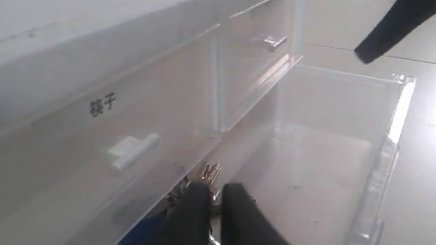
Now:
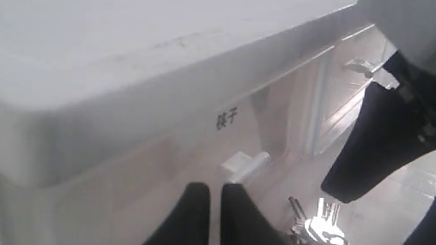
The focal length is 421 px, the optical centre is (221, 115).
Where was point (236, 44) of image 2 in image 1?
[90, 30]
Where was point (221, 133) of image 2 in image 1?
[98, 119]
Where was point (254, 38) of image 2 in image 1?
[113, 22]
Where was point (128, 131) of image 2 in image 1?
out of view
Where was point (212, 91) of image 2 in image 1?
[66, 78]
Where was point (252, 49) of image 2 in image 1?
[111, 33]
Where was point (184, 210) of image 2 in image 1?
on the gripper
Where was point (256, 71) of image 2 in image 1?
[121, 55]
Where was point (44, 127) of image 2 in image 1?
out of view
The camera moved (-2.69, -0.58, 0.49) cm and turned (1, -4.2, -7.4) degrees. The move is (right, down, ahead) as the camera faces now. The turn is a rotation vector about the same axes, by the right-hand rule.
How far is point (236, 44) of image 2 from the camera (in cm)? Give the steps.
Match in image 1: (90, 30)
Lens distortion: small
With the camera's turn undone = (90, 30) rotated by (-1, 4.2, 7.4) degrees = (135, 25)
Disparity in x = 135 - 236 = -101 px
Pixels from centre = 135 - 221 = -86 px
Depth = (focal length * move right - pixels from centre * move ahead) / disparity = (421 * (-2.69) - (-86) * 0.49) / (-101) = (-1132.49 - (-42.14)) / (-101) = -1090.35 / (-101) = 10.8 cm
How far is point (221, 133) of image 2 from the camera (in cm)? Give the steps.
Match in image 1: (98, 119)
Lens distortion: small
With the camera's turn undone = (98, 119) rotated by (-1, 4.2, 7.4) degrees = (131, 113)
Disparity in x = 131 - 221 = -90 px
Pixels from centre = 131 - 221 = -90 px
Depth = (focal length * move right - pixels from centre * move ahead) / disparity = (421 * (-2.69) - (-90) * 0.49) / (-90) = (-1132.49 - (-44.1)) / (-90) = -1088.39 / (-90) = 12.1 cm
